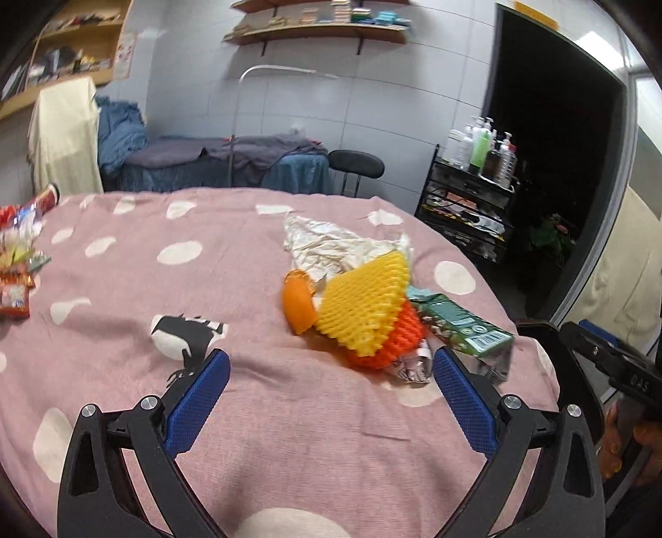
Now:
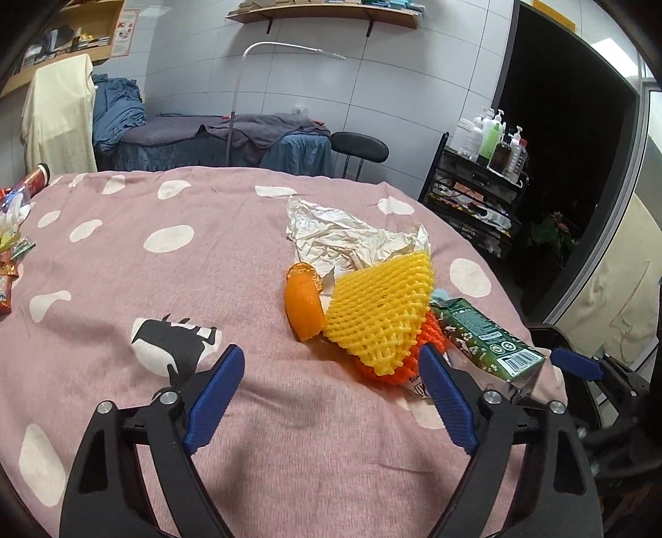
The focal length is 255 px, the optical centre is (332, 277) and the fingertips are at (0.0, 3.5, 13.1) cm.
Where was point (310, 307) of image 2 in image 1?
[303, 305]
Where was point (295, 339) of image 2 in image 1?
[292, 333]
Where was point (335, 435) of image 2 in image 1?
[322, 407]
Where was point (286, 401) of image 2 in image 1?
[281, 378]
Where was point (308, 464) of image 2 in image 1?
[298, 431]
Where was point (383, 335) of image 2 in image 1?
[363, 322]
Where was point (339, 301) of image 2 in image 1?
[329, 299]
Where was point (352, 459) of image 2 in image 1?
[337, 428]
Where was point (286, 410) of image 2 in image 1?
[281, 386]
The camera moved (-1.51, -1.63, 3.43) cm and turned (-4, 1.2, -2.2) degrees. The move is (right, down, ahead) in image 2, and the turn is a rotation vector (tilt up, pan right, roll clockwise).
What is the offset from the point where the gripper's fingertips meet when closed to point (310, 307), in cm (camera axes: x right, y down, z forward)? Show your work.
In image 1: (303, 305)
Lens distortion: small
Corrected for the turn = (303, 305) rotated by (4, -1.2, 2.2) degrees = (297, 286)
Disparity in y = 286 − 307 = -21 px
Pixels from centre = 286 − 277 = 9 px
Depth = (focal length × move down − pixels from centre × move ahead) / disparity = (255 × (-1.63) − 9 × 3.43) / (-21) = (-415.65 − 30.87) / (-21) = -446.52 / (-21) = 21.3 cm
Right of the camera = (x − centre x) × depth / focal length = (310 − 332) × 21.3 / 255 = -1.8 cm
Down from the camera = (y − centre y) × depth / focal length = (307 − 277) × 21.3 / 255 = 2.5 cm
Offset = (right, down, depth) − fingertips = (-1.8, 2.5, 21.3) − (0.0, 3.5, 13.1) = (-1.8, -1.0, 8.2) cm
Is that point where the fingertips would close? no
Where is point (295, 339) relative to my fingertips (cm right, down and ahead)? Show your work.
In image 1: (292, 333)
Lens distortion: small
Corrected for the turn = (292, 333) rotated by (4, -1.2, 2.2) degrees = (285, 313)
Disparity in y = 313 − 339 = -26 px
Pixels from centre = 313 − 277 = 36 px
Depth = (focal length × move down − pixels from centre × move ahead) / disparity = (255 × (-1.63) − 36 × 3.43) / (-26) = (-415.65 − 123.48) / (-26) = -539.13 / (-26) = 20.7 cm
Right of the camera = (x − centre x) × depth / focal length = (295 − 332) × 20.7 / 255 = -3.0 cm
Down from the camera = (y − centre y) × depth / focal length = (339 − 277) × 20.7 / 255 = 5.0 cm
Offset = (right, down, depth) − fingertips = (-3.0, 5.0, 20.7) − (0.0, 3.5, 13.1) = (-3.0, 1.5, 7.6) cm
Is that point where the fingertips would close? no
